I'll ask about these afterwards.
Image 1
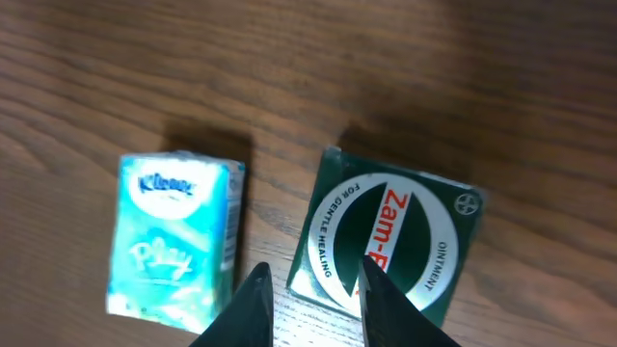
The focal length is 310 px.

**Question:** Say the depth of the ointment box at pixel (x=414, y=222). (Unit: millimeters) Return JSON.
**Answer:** {"estimate_mm": 119}

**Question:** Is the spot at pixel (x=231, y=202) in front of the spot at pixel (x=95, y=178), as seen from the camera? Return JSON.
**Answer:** {"estimate": true}

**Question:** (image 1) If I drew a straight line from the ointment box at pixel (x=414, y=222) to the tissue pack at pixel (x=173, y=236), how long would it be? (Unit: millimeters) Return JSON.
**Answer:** {"estimate_mm": 100}

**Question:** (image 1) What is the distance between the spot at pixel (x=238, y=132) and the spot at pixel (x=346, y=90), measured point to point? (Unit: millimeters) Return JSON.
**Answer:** {"estimate_mm": 58}

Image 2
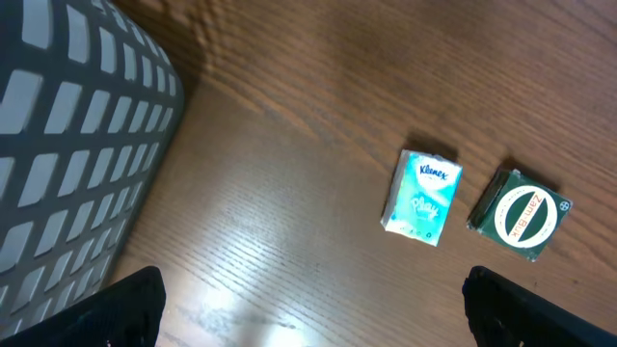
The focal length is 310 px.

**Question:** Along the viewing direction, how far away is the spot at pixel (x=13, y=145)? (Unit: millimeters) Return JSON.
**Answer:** {"estimate_mm": 122}

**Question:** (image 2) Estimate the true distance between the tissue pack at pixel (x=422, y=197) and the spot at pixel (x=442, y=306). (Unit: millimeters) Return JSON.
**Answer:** {"estimate_mm": 125}

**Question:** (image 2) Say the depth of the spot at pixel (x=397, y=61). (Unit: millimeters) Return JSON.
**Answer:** {"estimate_mm": 295}

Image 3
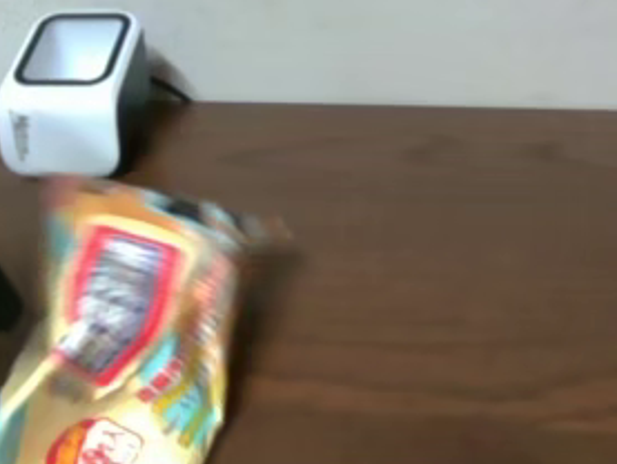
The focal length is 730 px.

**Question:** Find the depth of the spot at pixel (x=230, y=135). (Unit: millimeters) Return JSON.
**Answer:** {"estimate_mm": 554}

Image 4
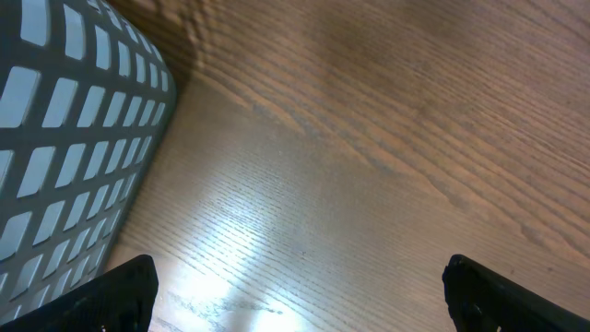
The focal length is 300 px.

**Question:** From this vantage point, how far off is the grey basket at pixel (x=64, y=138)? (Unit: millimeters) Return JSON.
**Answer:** {"estimate_mm": 151}

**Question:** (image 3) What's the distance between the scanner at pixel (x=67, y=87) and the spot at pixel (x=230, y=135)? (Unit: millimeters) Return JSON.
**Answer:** {"estimate_mm": 128}

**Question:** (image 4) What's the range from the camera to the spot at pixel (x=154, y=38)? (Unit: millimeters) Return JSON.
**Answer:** {"estimate_mm": 298}

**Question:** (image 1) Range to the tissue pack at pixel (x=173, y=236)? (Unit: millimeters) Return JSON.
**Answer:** {"estimate_mm": 135}

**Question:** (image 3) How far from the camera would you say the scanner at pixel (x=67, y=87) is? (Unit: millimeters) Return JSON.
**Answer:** {"estimate_mm": 475}

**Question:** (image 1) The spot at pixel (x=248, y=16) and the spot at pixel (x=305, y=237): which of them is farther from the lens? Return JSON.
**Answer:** {"estimate": "spot at pixel (x=248, y=16)"}

